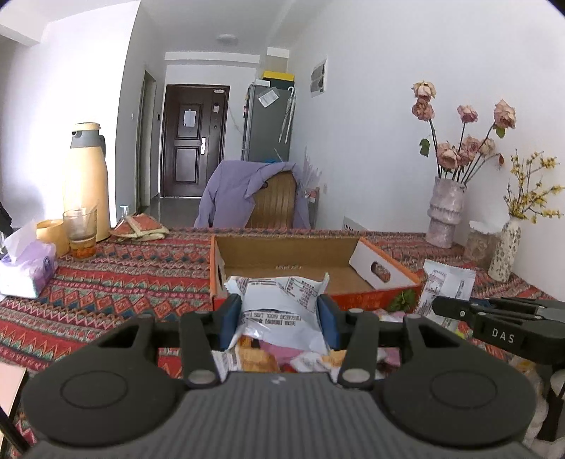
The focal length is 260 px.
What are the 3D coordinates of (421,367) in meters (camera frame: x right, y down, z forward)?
(0.037, 0.035, 0.056)

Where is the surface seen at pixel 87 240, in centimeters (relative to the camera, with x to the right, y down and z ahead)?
(-42.6, 1.2, 47.0)

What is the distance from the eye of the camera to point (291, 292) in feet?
0.438

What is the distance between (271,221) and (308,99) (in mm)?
1808

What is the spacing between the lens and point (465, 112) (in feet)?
1.787

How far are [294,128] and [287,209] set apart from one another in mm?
1985

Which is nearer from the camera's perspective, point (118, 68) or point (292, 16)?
point (118, 68)

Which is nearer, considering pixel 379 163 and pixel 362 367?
pixel 362 367

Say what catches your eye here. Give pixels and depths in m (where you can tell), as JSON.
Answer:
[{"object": "crumpled white snack packet", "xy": [275, 300], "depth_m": 0.131}, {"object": "bench", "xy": [106, 282], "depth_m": 0.411}, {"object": "tissue pack", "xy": [28, 268]}]

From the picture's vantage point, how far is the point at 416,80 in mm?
1021

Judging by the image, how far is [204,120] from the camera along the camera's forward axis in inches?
171.25

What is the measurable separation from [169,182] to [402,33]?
4.400 meters

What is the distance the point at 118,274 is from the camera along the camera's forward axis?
447 mm

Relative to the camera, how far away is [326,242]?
574 mm

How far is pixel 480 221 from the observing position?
2.441 ft

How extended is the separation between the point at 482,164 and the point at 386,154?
0.682 meters

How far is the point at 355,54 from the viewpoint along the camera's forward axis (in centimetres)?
153.4

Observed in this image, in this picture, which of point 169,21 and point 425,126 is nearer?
point 425,126
